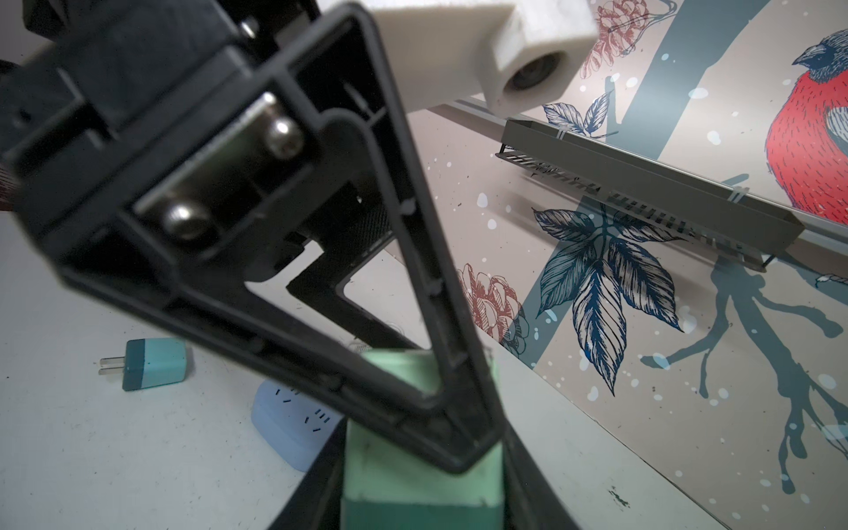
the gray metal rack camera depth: 14.0 inches
